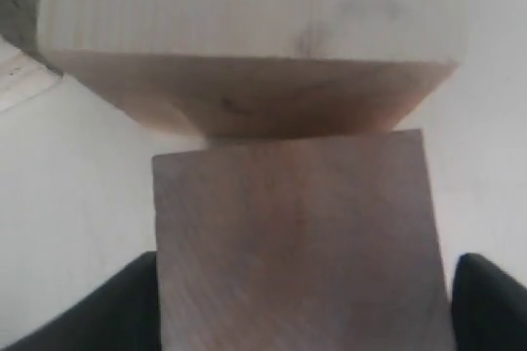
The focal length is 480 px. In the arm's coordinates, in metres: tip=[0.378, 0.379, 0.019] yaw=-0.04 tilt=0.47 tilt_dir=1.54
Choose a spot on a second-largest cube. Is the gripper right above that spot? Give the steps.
Second-largest cube: pixel (298, 271)
Spot straight below the gripper: (308, 280)
Error right in the picture ≈ -0.002 m
Error up in the picture ≈ 0.005 m
Picture right, in the arm's axes = (cos(yaw), sin(yaw)) = (cos(-0.04), sin(-0.04)) = (0.999, -0.040)
Picture up, in the arm's axes = (-sin(yaw), cos(yaw)) = (0.040, 0.999)
Move = error right × picture right + error up × picture up = -0.002 × (0.999, -0.040) + 0.005 × (0.040, 0.999) = (-0.002, 0.005) m
Target = tip + move = (0.378, 0.379) + (-0.002, 0.005) = (0.376, 0.384) m
Length of the move = √((-0.002)² + 0.005²) = 0.005 m
Lined up (within 0.02 m)? 0.005 < 0.02, so yes
